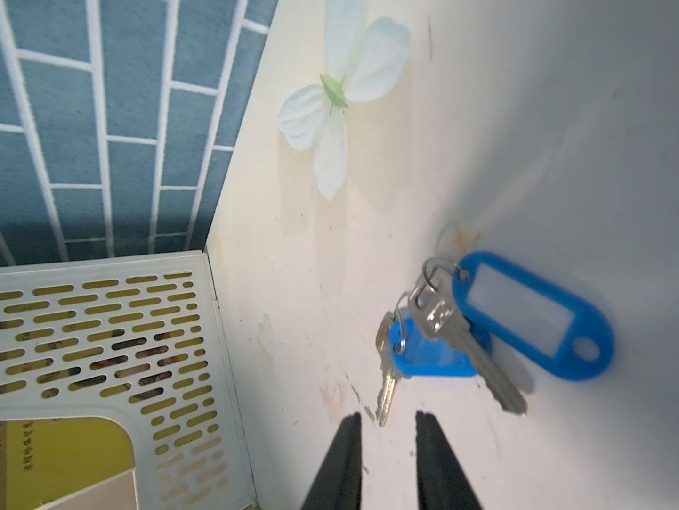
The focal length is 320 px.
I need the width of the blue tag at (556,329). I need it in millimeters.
Roughly 22 mm.
